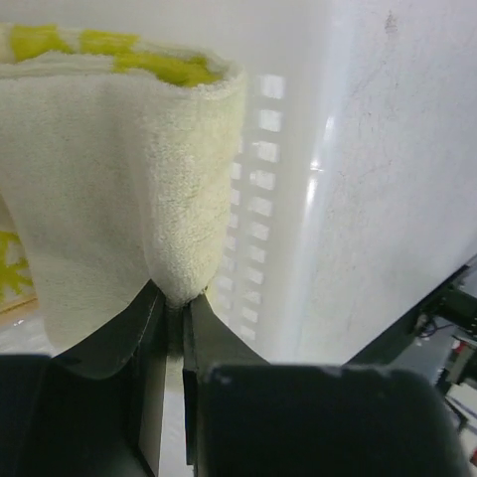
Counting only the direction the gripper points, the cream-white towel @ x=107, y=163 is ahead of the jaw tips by 2.6 cm.
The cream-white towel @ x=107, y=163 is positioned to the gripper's left.
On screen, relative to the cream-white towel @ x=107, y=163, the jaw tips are lower.
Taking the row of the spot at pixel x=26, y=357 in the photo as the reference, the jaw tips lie above it.
